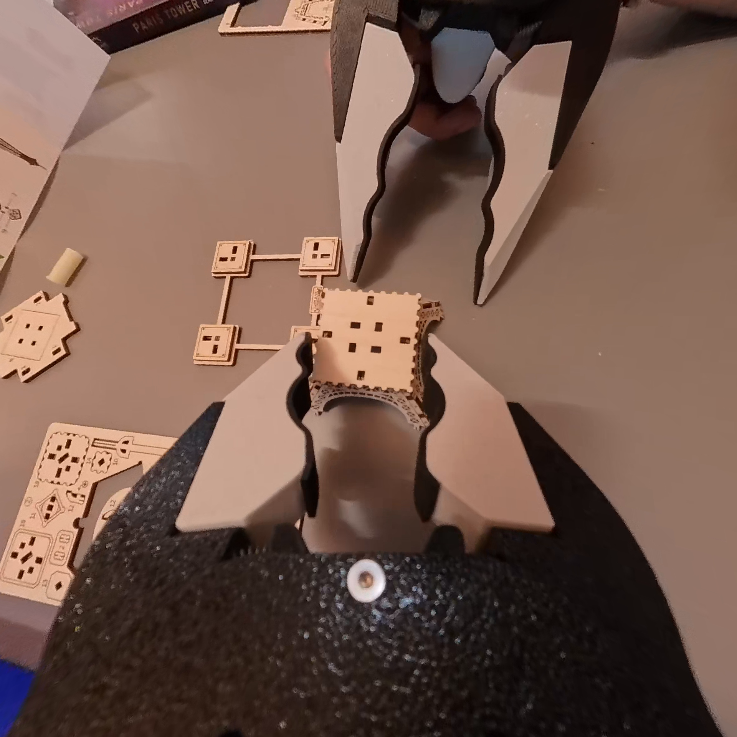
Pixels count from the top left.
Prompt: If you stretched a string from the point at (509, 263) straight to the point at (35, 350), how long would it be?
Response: 305 millimeters

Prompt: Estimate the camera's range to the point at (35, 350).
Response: 203 millimeters

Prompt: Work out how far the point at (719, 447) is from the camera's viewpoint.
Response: 141 millimeters

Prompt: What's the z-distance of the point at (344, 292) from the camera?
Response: 148 millimeters

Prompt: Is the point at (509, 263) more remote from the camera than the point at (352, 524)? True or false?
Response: true

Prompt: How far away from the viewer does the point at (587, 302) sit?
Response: 166 millimeters

